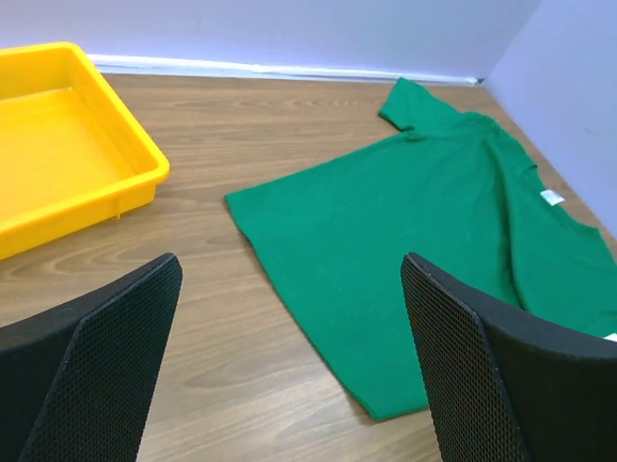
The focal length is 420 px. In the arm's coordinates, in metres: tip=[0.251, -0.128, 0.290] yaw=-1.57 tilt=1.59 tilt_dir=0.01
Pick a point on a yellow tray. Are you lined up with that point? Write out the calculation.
Yellow tray: pixel (60, 158)
Where the gripper would land if lowered straight down: (205, 435)
Error right in the picture ~ -0.211 m
Error up in the picture ~ 0.275 m
Picture right, in the arm's axes = (cos(yaw), sin(yaw)) = (cos(-1.57), sin(-1.57)) = (0.001, -1.000)
Picture up, in the arm's axes = (-sin(yaw), cos(yaw)) = (1.000, 0.001)
Move = error right * picture right + error up * picture up = -0.211 * (0.001, -1.000) + 0.275 * (1.000, 0.001) = (0.275, 0.211) m
Goal = tip + move = (0.251, -0.128) + (0.275, 0.211) = (0.526, 0.083) m
Length of the move = sqrt(0.275**2 + 0.211**2) = 0.347 m
Lined up (within 0.02 m)? 0.347 >= 0.02, so no
